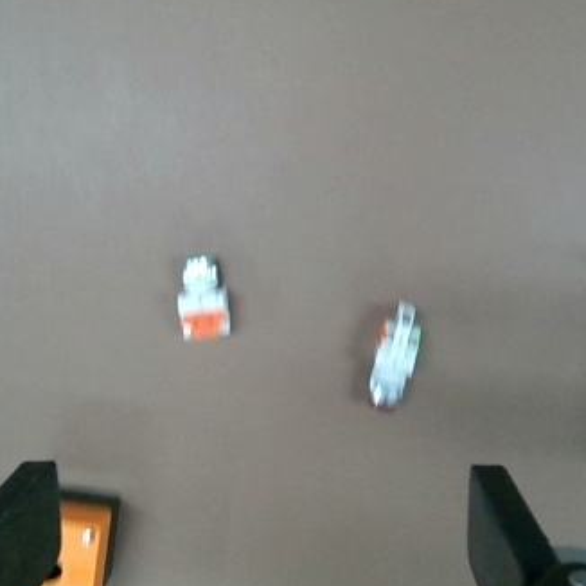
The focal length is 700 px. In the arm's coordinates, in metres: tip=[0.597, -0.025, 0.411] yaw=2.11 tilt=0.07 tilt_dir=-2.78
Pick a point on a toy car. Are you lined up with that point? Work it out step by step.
Toy car: pixel (399, 337)
Spot straight below the gripper: (290, 305)
Gap right in the image ≈ 0.085 m
Gap up in the image ≈ -0.023 m
Image right, in the arm's axes = (cos(yaw), sin(yaw)) = (cos(2.11), sin(2.11)) = (-0.513, 0.858)
Image up, in the arm's axes = (-sin(yaw), cos(yaw)) = (-0.858, -0.513)
Move = gap right × image right + gap up × image up = 0.085 × (-0.513, 0.858) + (-0.023) × (-0.858, -0.513) = (-0.024, 0.085) m
Target = tip + move = (0.597, -0.025) + (-0.024, 0.085) = (0.573, 0.060) m
Distance to move = √((-0.024)² + 0.085²) = 0.088 m
Lined up (within 0.02 m)? 0.088 ≥ 0.02, so no
